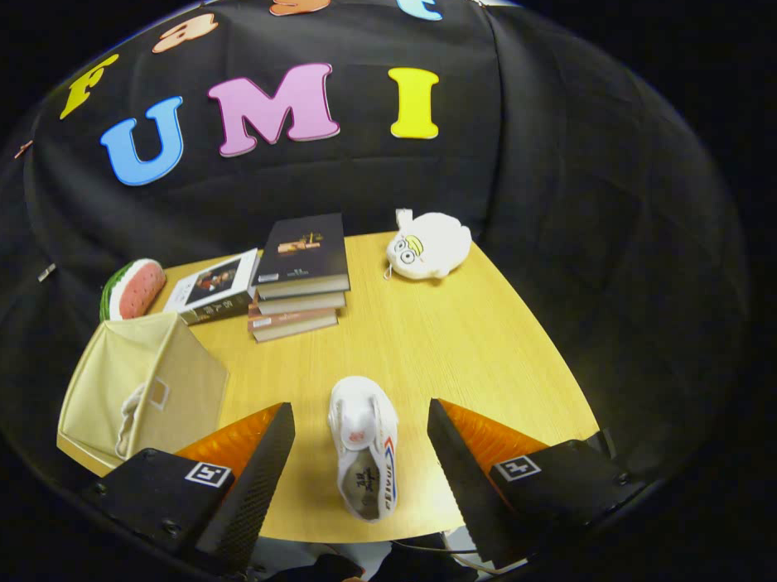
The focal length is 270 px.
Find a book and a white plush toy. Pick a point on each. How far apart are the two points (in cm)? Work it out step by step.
Book: at (304, 260), depth ≈ 47.4 cm
White plush toy: at (429, 245), depth ≈ 52.9 cm
Gap across the image ≈ 24.4 cm
Depth gap = 52.9 - 47.4 = 5.5 cm
Distance = sqrt(gap across the image^2 + depth gap^2) = sqrt(24.4^2 + 5.5^2) = 25.0 cm
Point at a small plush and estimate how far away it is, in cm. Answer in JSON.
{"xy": [134, 285], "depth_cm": 52.5}
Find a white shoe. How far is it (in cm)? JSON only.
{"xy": [363, 417], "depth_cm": 27.5}
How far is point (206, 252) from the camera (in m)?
0.798
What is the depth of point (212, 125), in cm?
51.9
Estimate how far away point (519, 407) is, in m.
0.314
